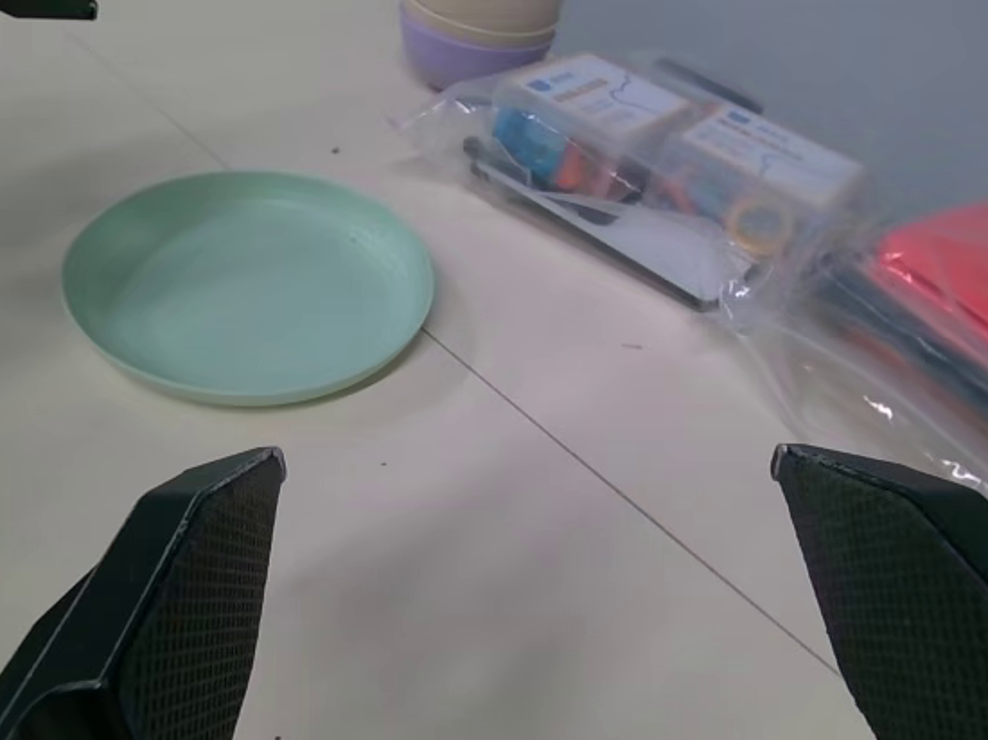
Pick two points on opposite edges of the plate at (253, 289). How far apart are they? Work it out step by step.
True size ≈ 19.7 cm
Endpoints: (61, 289), (433, 289)
Size in the image = 433 − 61 = 372 px
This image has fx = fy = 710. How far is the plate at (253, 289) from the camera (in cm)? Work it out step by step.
Distance = focal length × true size ÷ size in the image = 710 × 19.7 ÷ 372 = 37.6 cm
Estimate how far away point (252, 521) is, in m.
0.090
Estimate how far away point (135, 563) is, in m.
0.067
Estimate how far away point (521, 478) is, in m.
0.337
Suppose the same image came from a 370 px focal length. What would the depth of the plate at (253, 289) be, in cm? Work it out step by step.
Distance = focal length × true size ÷ size in the image = 370 × 19.7 ÷ 372 = 19.6 cm
